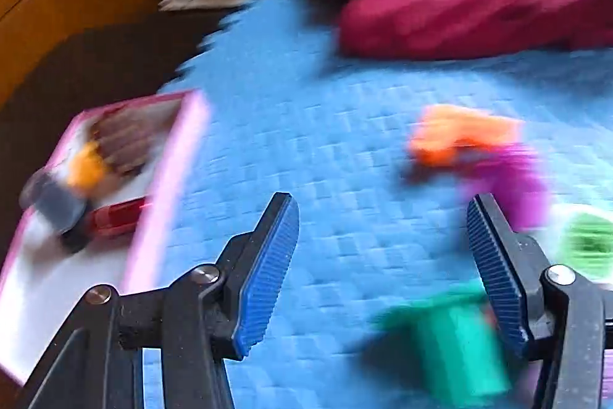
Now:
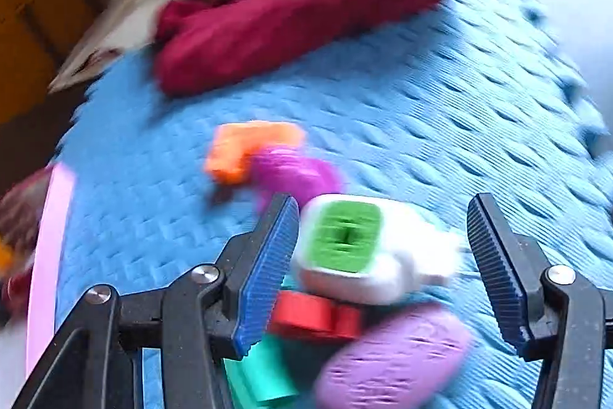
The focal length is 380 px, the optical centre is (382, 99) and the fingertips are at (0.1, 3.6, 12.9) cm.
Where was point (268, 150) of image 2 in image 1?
[498, 145]
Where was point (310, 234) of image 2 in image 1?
[561, 238]
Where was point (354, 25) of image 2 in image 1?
[556, 40]
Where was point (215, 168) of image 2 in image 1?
[420, 146]
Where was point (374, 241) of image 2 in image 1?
out of view
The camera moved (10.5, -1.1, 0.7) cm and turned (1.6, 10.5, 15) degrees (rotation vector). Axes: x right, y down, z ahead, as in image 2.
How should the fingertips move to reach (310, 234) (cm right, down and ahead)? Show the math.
Same point in image 1: (561, 238)
Lens distortion: too large to triangulate
Estimated depth ≈ 16.6 cm
Right of the camera ≈ -3.3 cm
Down from the camera ≈ 6.3 cm
From the fingertips = (right, down, depth) - fingertips = (-3.3, 6.3, 16.6) - (0.1, 3.6, 12.9) = (-3.4, 2.7, 3.7) cm
Would closing now pinch that exact spot? no
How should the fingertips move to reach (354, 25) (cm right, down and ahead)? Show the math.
Same point in image 1: (556, 40)
Lens distortion: too large to triangulate
Estimated depth ≈ 32.5 cm
Right of the camera = (x - centre x) × depth / focal length = (354 - 382) × 32.5 / 380 = -2.4 cm
Down from the camera = (y - centre y) × depth / focal length = (25 - 99) × 32.5 / 380 = -6.3 cm
From the fingertips = (right, down, depth) - fingertips = (-2.4, -6.3, 32.5) - (0.1, 3.6, 12.9) = (-2.5, -9.9, 19.6) cm
Would closing now pinch that exact spot? no
